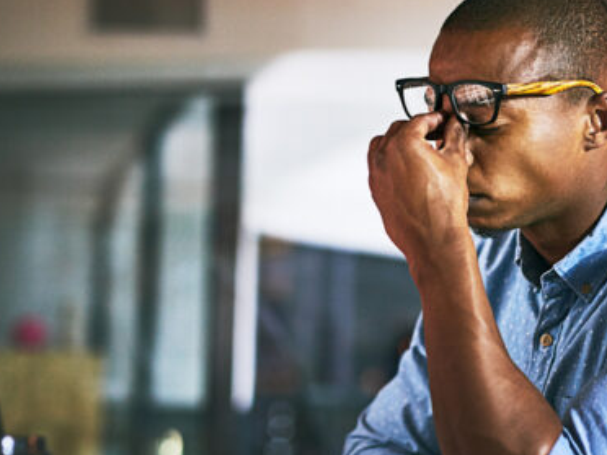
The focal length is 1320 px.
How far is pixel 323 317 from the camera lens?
521cm

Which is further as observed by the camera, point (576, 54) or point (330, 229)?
point (330, 229)

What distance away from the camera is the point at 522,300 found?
170 centimetres

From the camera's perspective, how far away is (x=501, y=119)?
57.2 inches

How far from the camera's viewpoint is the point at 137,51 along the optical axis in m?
5.34

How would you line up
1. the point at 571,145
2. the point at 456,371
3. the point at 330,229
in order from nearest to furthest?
the point at 456,371, the point at 571,145, the point at 330,229

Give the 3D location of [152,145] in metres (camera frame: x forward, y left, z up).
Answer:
(5.46, 0.61, 0.33)

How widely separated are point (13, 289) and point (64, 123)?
2.30 ft

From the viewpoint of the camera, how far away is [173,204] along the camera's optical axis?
5416 mm

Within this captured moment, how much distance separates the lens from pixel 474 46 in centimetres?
147

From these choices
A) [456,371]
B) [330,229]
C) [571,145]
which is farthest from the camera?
[330,229]

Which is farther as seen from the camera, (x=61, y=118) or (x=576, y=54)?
(x=61, y=118)

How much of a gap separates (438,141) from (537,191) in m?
0.13

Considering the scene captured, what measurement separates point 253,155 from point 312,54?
0.47 meters

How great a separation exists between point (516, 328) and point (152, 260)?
3.84 metres

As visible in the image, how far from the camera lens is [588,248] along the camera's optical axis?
1485 millimetres

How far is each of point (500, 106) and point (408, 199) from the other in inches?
7.3

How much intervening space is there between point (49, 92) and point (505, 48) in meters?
4.17

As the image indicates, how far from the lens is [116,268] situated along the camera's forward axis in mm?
5451

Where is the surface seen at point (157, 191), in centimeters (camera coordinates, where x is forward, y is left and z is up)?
(545, 59, 15)

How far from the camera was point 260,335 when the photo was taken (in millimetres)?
5323

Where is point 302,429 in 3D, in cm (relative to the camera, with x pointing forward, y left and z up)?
(524, 0, -80)
